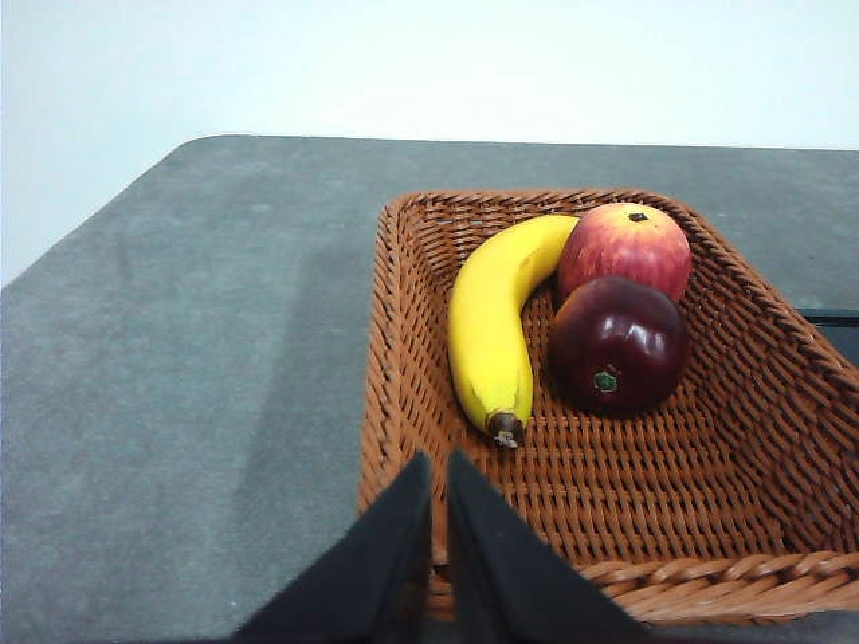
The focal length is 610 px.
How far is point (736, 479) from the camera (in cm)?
26.4
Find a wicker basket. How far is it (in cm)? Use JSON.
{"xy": [708, 506], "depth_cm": 25.1}
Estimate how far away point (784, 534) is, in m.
0.24
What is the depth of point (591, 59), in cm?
65.5
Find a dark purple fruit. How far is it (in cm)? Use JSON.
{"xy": [619, 338], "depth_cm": 26.9}
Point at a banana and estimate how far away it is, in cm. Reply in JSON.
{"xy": [487, 349], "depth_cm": 27.4}
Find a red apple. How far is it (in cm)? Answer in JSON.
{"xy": [627, 240], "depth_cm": 31.7}
